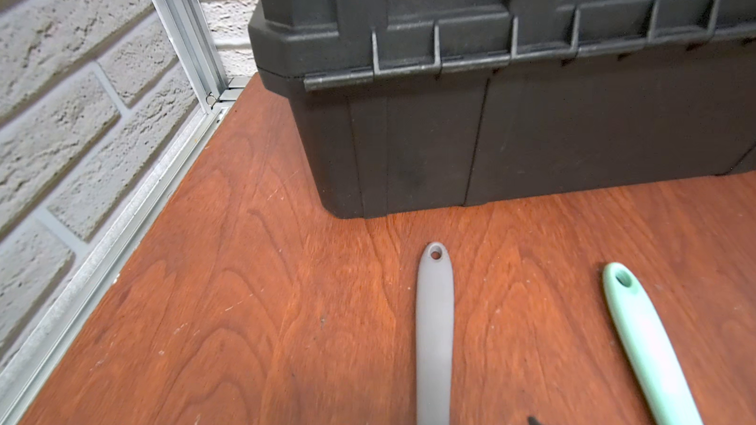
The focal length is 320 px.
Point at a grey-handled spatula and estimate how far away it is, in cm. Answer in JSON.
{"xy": [435, 340], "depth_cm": 16.2}
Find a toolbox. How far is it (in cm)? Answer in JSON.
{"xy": [566, 114], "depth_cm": 16.4}
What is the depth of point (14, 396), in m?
0.202
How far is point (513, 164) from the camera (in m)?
0.192
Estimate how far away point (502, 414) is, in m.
0.149
